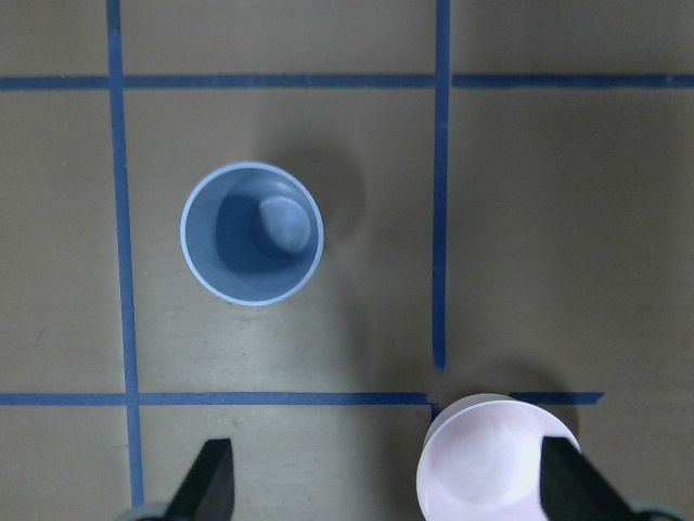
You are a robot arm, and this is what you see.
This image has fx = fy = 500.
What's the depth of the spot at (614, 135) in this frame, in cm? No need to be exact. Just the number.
37

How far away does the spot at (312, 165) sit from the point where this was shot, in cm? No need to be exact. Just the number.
37

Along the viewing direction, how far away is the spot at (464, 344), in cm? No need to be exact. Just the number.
39

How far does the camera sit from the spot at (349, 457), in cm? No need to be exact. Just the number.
40

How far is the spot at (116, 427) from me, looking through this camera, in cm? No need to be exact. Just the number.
39

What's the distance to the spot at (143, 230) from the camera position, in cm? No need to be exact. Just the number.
38

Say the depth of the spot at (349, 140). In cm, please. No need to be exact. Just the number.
37

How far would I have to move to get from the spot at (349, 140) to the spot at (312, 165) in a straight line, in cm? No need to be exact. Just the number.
3

